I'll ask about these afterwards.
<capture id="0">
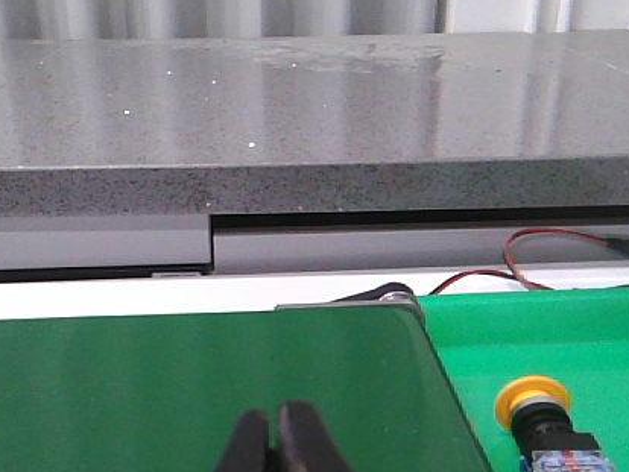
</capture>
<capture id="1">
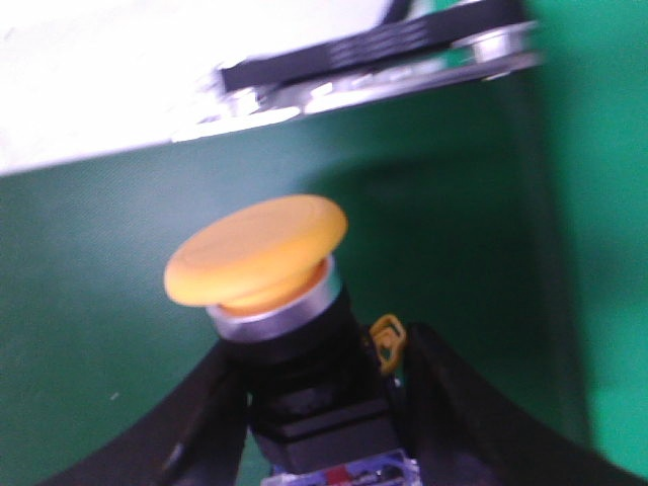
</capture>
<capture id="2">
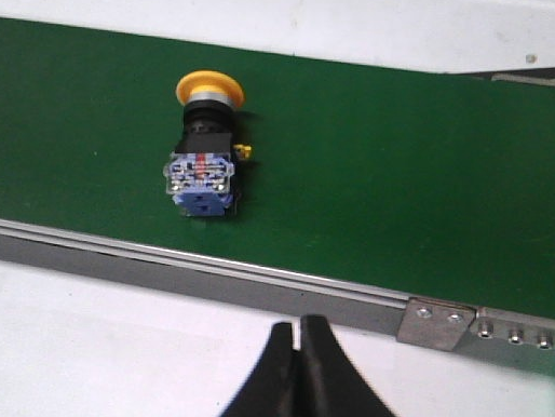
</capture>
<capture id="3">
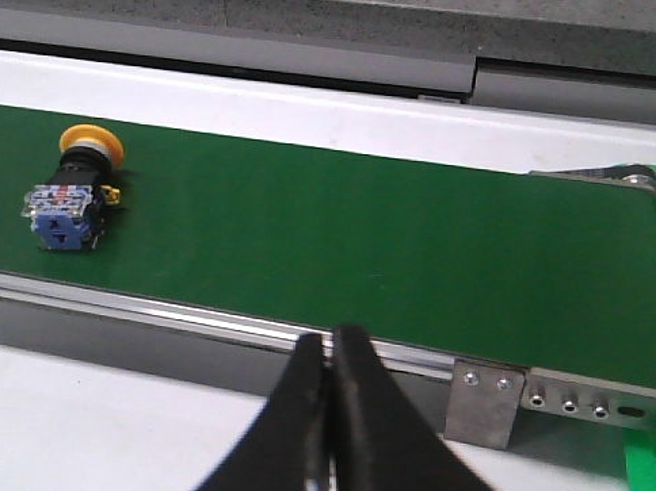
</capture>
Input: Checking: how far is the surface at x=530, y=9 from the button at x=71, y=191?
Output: Around 38.8 cm, point to point.
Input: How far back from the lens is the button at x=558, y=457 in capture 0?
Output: It's 34.7 cm away.
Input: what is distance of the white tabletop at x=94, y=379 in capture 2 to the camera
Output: The camera is 32.5 cm from the white tabletop at x=94, y=379 in capture 2.
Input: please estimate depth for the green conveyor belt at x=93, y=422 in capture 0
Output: Maybe 30.6 cm.
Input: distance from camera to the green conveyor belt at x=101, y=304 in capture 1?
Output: Looks like 18.6 cm.
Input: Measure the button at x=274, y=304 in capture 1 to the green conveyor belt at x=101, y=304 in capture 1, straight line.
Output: Roughly 11.4 cm.
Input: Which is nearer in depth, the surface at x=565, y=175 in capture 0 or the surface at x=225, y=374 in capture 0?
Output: The surface at x=225, y=374 in capture 0.
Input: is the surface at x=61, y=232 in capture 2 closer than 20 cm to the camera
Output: No
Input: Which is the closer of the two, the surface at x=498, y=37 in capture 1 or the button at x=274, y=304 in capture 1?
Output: The button at x=274, y=304 in capture 1 sits closer.
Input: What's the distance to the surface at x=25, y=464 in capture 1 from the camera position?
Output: 20.4 cm or so.
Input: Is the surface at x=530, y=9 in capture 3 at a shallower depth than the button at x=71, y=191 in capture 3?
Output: No
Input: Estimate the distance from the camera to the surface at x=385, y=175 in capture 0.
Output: Looks like 55.4 cm.
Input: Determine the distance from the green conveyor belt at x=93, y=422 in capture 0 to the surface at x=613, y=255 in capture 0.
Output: It comes to 46.2 cm.
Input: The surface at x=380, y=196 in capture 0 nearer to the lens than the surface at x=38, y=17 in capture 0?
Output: Yes
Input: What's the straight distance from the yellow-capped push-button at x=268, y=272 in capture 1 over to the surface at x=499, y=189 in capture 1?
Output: I'd say 11.6 cm.
